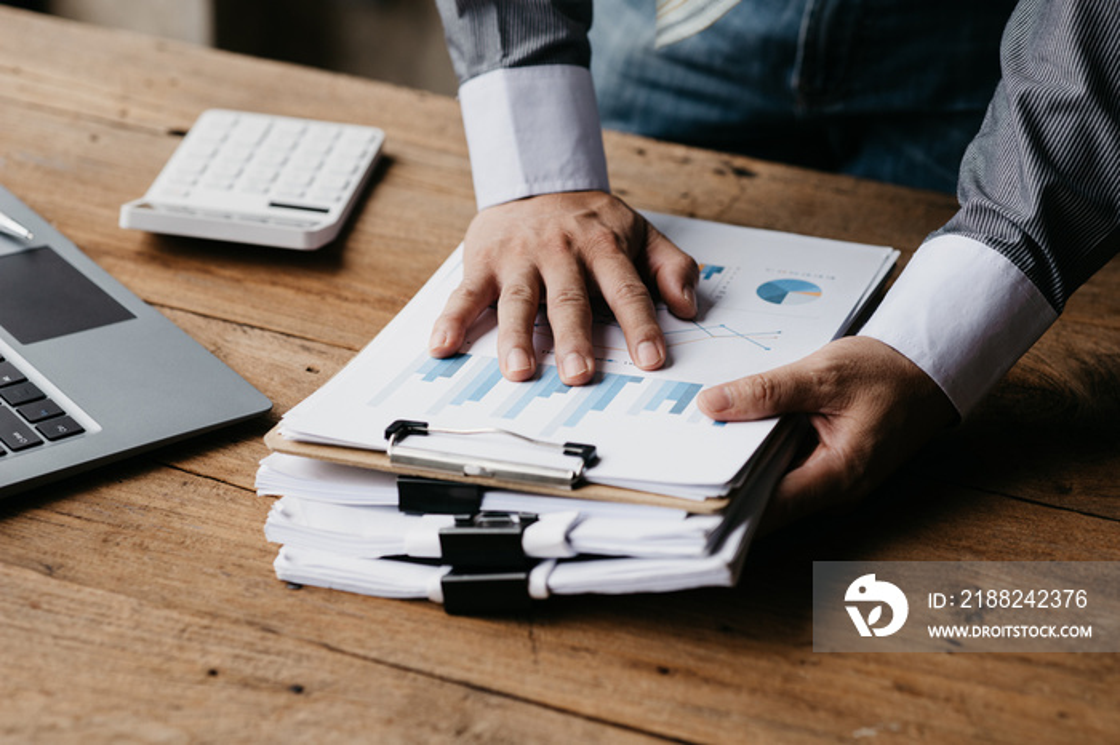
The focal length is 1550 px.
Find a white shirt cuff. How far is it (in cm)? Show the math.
Position in the image: (962, 317)
Edges: (884, 301), (1042, 333)
Size in the image = √((1042 - 884)² + (333 - 301)²) = 161 px
True size ≈ 7.8 cm
Depth = focal length × true size / size in the image = 1550 × 7.8 / 161 = 75.1 cm
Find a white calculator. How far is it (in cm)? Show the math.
Position in the image: (258, 179)
Edges: (120, 208), (376, 160)
Size in the image = √((376 - 120)² + (208 - 160)²) = 260 px
True size ≈ 15.8 cm
Depth = focal length × true size / size in the image = 1550 × 15.8 / 260 = 94.2 cm
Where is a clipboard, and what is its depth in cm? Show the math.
Position in the image: (482, 480)
Edges: (264, 442), (722, 509)
Size in the image = √((722 - 264)² + (509 - 442)²) = 463 px
True size ≈ 19.9 cm
Depth = focal length × true size / size in the image = 1550 × 19.9 / 463 = 66.6 cm
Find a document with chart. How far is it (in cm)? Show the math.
Position in the image: (621, 397)
Edges: (285, 435), (890, 267)
Size in the image = √((890 - 285)² + (435 - 267)²) = 628 px
True size ≈ 29.3 cm
Depth = focal length × true size / size in the image = 1550 × 29.3 / 628 = 72.3 cm
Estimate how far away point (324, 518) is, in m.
0.68
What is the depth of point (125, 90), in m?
1.09
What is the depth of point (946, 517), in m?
0.71
